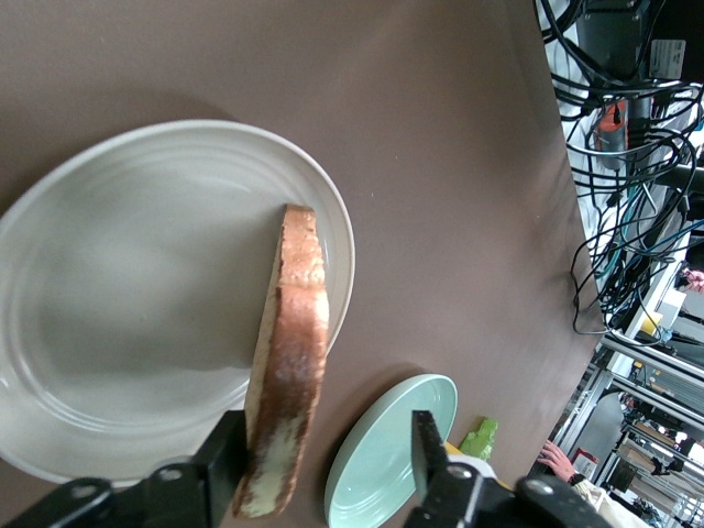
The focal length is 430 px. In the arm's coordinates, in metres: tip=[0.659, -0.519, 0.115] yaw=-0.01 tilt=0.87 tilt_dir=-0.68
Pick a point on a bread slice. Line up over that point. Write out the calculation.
Bread slice: at (292, 343)
Where the gripper would land: (197, 304)
Gap right in the image ≈ -0.009 m (measured in the arm's xy plane; from this camera angle, the point appears right of the landing spot)
Gap up in the image ≈ 0.048 m (measured in the arm's xy plane; from this camera angle, the point appears below the landing spot)
Image right, in the arm's axes = (cos(yaw), sin(yaw)) = (cos(-0.01), sin(-0.01)) = (1.000, -0.010)
Image up, in the arm's axes = (-sin(yaw), cos(yaw)) = (0.010, 1.000)
Move = gap right × image right + gap up × image up = -0.009 × (1.000, -0.010) + 0.048 × (0.010, 1.000) = (-0.009, 0.048) m
Target = tip + move = (0.659, -0.519) + (-0.009, 0.048) = (0.650, -0.471) m
Length of the move = √((-0.009)² + 0.048²) = 0.049 m
Lined up to begin with (within 0.02 m)? 0.049 ≥ 0.02, so no
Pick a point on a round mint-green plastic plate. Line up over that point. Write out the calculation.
Round mint-green plastic plate: at (370, 481)
Where the gripper would land: (197, 304)
Gap right in the image ≈ 0.125 m
Gap up in the image ≈ -0.316 m
Image right, in the arm's axes = (cos(yaw), sin(yaw)) = (cos(-0.01), sin(-0.01)) = (1.000, -0.010)
Image up, in the arm's axes = (-sin(yaw), cos(yaw)) = (0.010, 1.000)
Move = gap right × image right + gap up × image up = 0.125 × (1.000, -0.010) + (-0.316) × (0.010, 1.000) = (0.122, -0.317) m
Target = tip + move = (0.659, -0.519) + (0.122, -0.317) = (0.781, -0.836) m
Length of the move = √(0.122² + (-0.317)²) = 0.340 m
Lined up to begin with (within 0.02 m)? 0.340 ≥ 0.02, so no
